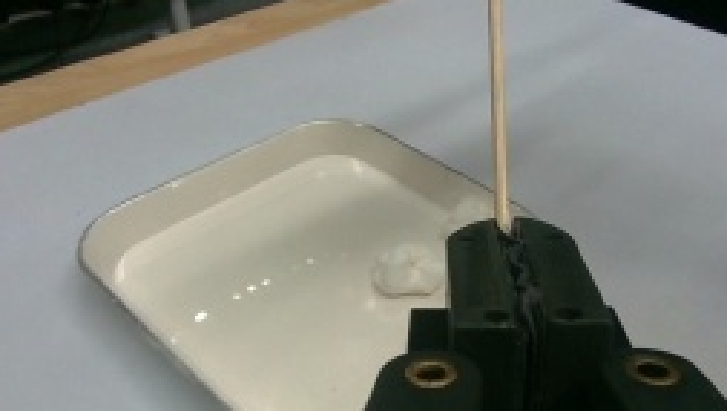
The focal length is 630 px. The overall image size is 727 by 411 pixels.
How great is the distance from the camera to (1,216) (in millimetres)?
307

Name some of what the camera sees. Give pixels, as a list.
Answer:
- thin wooden stick [495,67]

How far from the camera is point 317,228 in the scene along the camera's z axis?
0.292m

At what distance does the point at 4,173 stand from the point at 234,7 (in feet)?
6.608

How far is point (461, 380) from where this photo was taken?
0.227 ft

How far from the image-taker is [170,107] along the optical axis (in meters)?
0.385

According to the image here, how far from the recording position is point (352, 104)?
38.7 centimetres

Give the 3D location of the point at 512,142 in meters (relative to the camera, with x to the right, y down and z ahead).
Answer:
(0.086, -0.036, 0.352)

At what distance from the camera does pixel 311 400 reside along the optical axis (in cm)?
21.7

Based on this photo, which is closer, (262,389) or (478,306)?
(478,306)

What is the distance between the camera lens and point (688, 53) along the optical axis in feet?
1.466

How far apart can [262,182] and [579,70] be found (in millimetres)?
239

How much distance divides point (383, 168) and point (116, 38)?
1.896 metres

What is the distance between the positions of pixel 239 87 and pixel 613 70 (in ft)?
0.822

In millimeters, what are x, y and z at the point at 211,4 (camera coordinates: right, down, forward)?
(-501, -672, 2239)

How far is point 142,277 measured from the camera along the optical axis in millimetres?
269

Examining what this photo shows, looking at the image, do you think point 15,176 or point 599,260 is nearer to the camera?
point 599,260

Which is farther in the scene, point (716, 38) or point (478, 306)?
point (716, 38)
